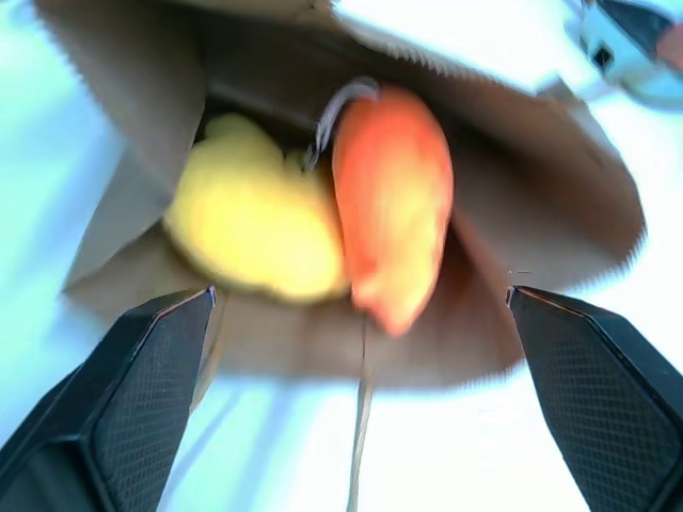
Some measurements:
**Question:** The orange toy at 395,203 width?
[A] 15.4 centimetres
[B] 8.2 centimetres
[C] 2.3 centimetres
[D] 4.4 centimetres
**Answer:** D

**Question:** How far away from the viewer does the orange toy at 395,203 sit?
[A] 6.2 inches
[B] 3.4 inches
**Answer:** A

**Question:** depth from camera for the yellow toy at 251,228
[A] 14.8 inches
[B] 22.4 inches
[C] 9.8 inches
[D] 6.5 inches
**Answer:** D

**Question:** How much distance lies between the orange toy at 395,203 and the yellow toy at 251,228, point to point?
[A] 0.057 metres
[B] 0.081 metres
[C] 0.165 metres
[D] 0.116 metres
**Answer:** A

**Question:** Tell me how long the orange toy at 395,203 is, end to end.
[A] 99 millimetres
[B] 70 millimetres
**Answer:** A

